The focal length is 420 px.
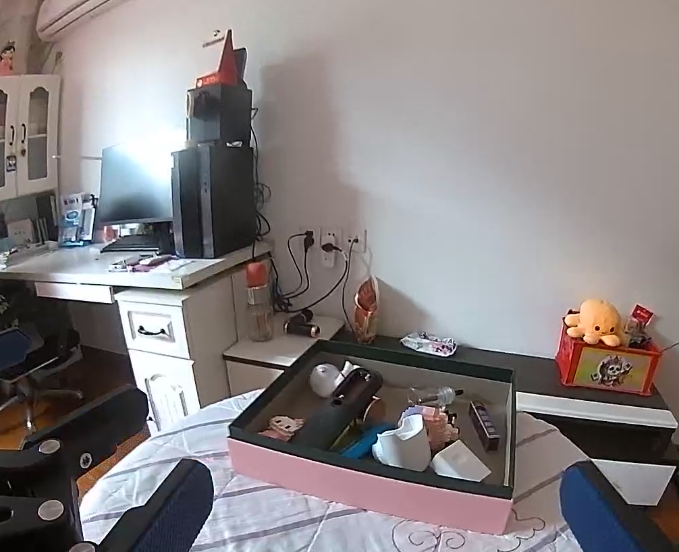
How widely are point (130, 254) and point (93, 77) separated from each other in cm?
116.8

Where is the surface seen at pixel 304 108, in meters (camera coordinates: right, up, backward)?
(-0.137, 0.623, -1.452)

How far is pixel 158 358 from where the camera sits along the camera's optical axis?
121.7 cm

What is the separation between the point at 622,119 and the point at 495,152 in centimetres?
47.8

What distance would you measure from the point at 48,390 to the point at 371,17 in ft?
7.072

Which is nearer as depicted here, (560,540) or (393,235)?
(560,540)

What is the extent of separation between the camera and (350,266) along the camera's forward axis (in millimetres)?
1520

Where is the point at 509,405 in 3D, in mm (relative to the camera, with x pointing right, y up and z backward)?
(208, -154, -460)

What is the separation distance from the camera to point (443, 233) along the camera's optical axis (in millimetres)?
1386

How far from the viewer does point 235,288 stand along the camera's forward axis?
1363 mm

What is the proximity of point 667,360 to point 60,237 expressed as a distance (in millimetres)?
2923

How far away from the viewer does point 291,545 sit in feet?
0.979

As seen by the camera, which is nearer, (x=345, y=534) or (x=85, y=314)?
(x=345, y=534)

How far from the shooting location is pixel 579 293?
4.144ft

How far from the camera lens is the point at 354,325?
4.963 ft

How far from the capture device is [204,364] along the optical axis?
4.054 feet

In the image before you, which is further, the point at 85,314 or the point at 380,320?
the point at 85,314

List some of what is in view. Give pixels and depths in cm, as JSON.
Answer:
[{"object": "yellow plush", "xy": [596, 321], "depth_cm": 107.9}, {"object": "low dark cabinet", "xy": [588, 398], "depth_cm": 105.4}]
